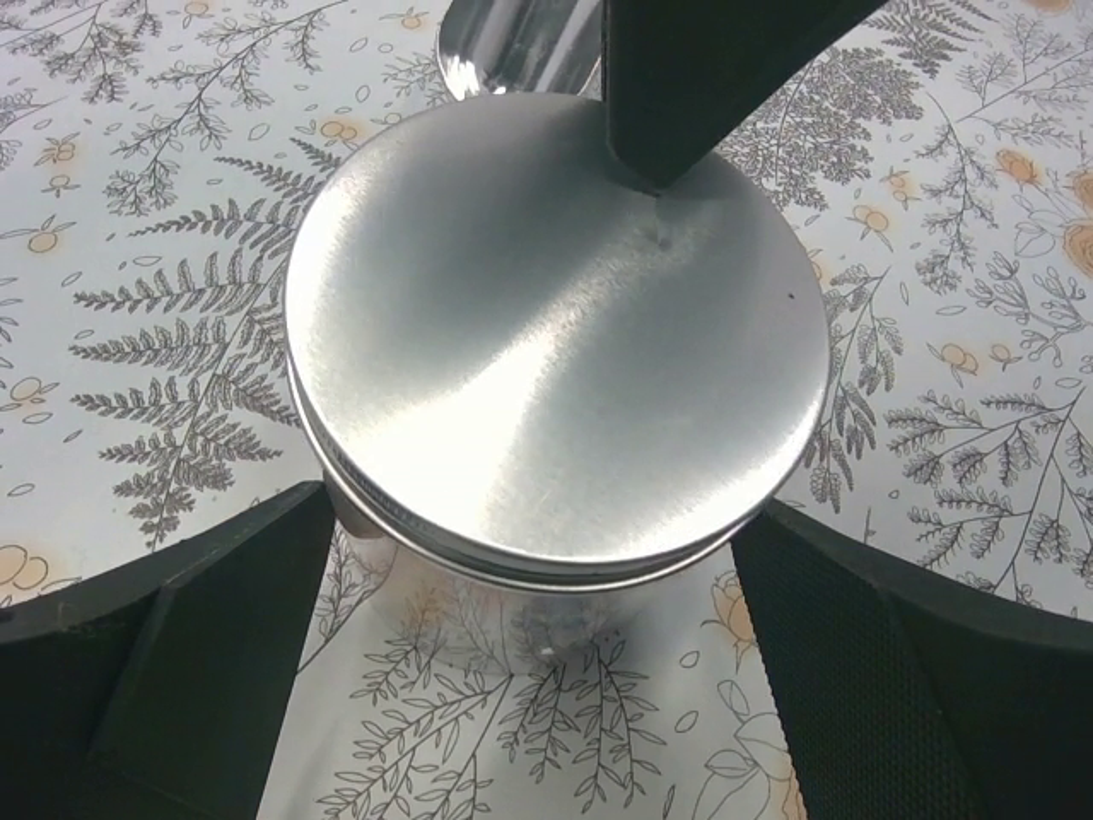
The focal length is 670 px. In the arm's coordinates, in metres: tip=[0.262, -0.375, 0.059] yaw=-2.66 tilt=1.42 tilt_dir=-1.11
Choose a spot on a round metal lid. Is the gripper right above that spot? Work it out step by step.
Round metal lid: pixel (559, 371)
Going straight down, the gripper lands at: (527, 497)
Offset right in the picture ≈ -0.003 m
Offset up in the picture ≈ -0.008 m (as if seen from straight overhead; perspective puts the point's pixel above the landing spot)
Picture right, in the arm's axes = (cos(yaw), sin(yaw)) = (cos(-2.66), sin(-2.66)) = (-0.886, -0.463)
Picture up, in the arm's axes = (-sin(yaw), cos(yaw)) = (0.463, -0.886)
Move = offset right × picture right + offset up × picture up = -0.003 × (-0.886, -0.463) + (-0.008) × (0.463, -0.886) = (-0.001, 0.008) m
Target = tip + move = (0.262, -0.375) + (-0.001, 0.008) = (0.261, -0.367) m
Distance to move = √((-0.001)² + 0.008²) = 0.008 m
Lined up (within 0.02 m)? 0.008 < 0.02, so yes
